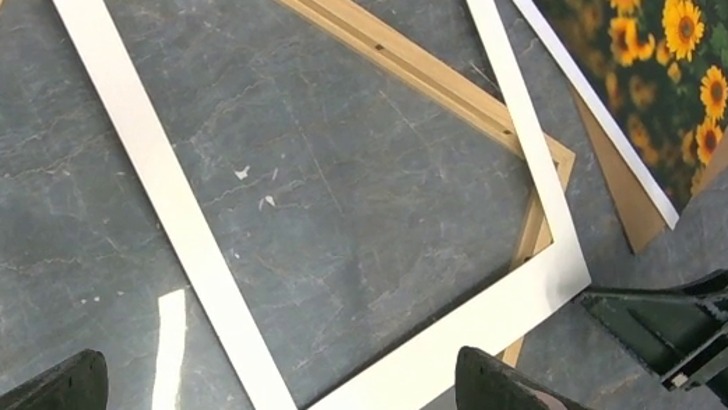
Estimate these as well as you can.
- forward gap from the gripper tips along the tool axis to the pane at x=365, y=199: 9.3 in
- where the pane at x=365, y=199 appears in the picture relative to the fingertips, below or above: above
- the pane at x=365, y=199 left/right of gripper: right
